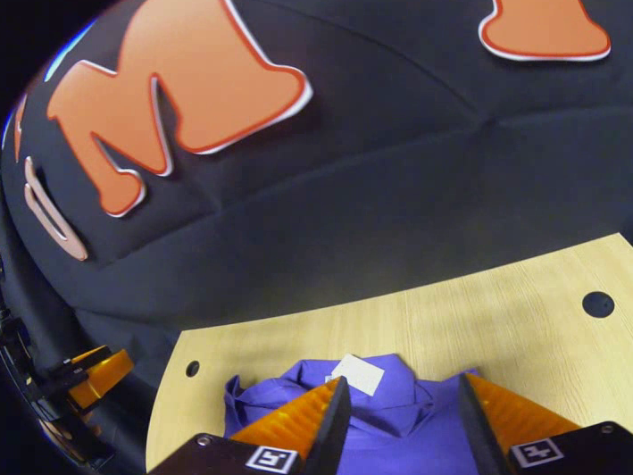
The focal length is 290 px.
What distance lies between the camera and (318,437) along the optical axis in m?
0.082

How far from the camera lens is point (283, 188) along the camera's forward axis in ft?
1.065

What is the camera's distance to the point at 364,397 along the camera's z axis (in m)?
0.334

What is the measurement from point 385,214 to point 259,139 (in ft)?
0.591

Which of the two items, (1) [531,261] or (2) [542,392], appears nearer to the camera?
(2) [542,392]

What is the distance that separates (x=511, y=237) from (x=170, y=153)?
18.62 inches

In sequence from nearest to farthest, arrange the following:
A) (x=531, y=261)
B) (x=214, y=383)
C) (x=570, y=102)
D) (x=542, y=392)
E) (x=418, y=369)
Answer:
(x=570, y=102) < (x=542, y=392) < (x=418, y=369) < (x=531, y=261) < (x=214, y=383)

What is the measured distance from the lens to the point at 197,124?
0.261 metres

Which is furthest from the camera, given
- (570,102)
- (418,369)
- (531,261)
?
(531,261)

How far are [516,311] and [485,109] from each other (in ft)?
1.067

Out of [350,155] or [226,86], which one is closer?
[226,86]

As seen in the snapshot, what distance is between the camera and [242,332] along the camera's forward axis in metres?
0.620

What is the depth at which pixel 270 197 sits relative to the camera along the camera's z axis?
337mm

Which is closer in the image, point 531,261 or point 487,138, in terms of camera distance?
point 487,138

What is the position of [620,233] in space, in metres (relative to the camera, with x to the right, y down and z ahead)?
(0.551, -0.027, 0.308)

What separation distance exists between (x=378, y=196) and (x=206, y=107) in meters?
0.222

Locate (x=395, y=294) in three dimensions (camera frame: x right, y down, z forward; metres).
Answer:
(0.140, 0.117, 0.496)

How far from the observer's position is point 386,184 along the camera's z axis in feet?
1.010

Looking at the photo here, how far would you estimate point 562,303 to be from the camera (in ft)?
0.970

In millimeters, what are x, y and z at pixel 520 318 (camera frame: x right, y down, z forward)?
(287, 131, 321)

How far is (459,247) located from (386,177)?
0.183 meters

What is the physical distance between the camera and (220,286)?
1.663 feet

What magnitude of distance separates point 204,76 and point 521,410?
35.1cm
